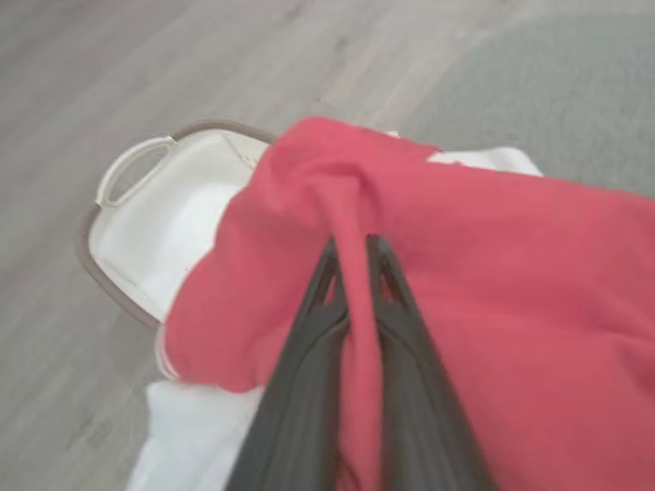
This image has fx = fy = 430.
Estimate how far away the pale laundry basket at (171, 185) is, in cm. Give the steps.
Physical span: about 24.2 cm
Edge pixels: (107, 293), (209, 122)
Span in the image = sqrt((209 - 107)^2 + (293 - 122)^2) = 199 px
Distance = focal length * physical span / span in the image = 430 * 24.2 / 199 = 52.3 cm
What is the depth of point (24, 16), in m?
1.127
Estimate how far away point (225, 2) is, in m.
1.024
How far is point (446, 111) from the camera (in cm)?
22.2
